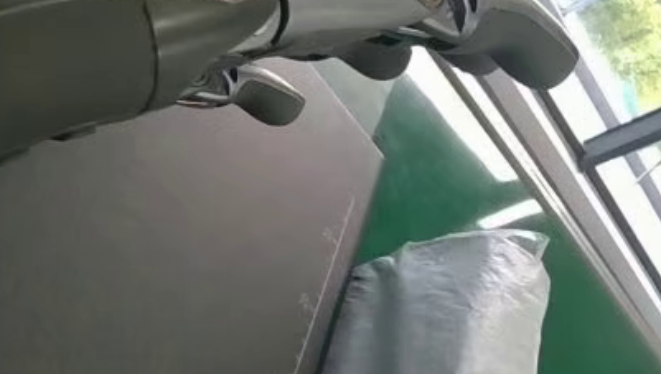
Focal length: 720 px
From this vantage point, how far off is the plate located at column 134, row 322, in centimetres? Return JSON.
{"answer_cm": 26.5}
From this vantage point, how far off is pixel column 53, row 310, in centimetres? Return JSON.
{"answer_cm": 24.2}
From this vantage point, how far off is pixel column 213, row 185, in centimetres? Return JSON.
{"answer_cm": 32.8}
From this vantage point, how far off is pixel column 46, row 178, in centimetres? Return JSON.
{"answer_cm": 26.2}
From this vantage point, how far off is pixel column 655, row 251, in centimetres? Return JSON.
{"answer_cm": 348.6}
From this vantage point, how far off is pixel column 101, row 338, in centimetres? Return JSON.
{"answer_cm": 25.2}
